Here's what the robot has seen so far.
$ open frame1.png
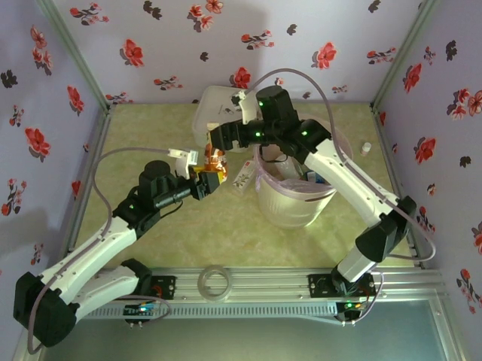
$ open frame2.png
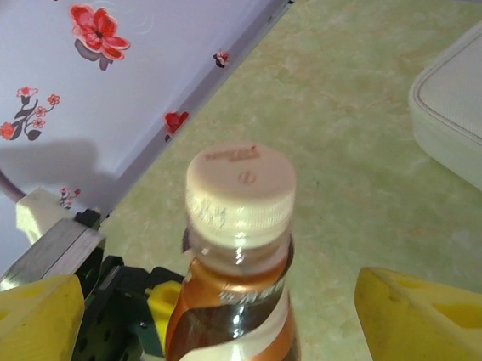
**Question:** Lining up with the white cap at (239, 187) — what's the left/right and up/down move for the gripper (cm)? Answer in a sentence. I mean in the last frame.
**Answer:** Before approaching the white cap at (239, 187), the arm must first move 0.6 cm to the right and 2.8 cm up.

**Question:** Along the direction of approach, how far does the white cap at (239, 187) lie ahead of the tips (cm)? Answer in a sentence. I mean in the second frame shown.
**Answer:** The white cap at (239, 187) lies ahead of the gripper tips, along the gripper axis, by 0.8 cm.

